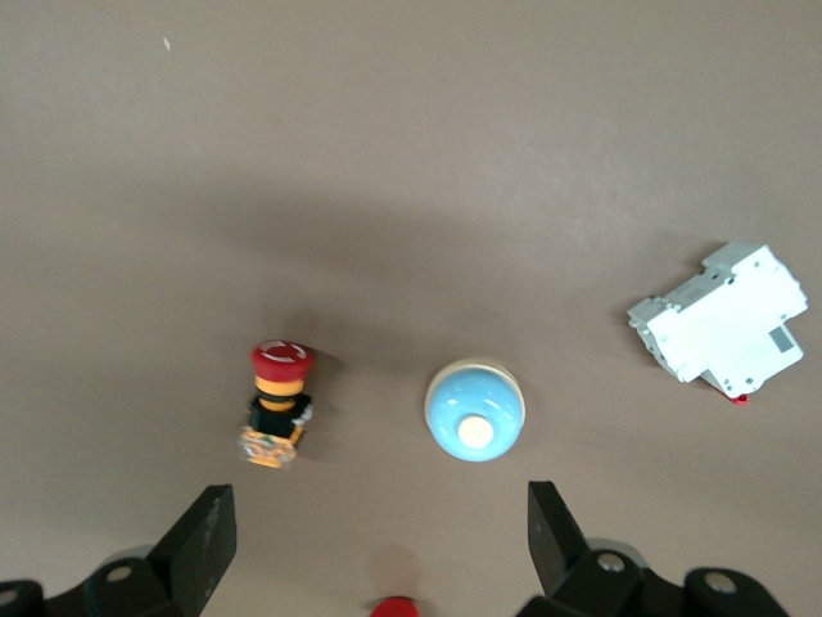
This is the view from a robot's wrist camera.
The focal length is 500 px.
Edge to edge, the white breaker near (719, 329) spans 8.1 centimetres.
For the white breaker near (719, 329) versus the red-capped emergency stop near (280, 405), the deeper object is the red-capped emergency stop.
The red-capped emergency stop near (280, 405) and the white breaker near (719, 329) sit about 26.3 centimetres from each other.
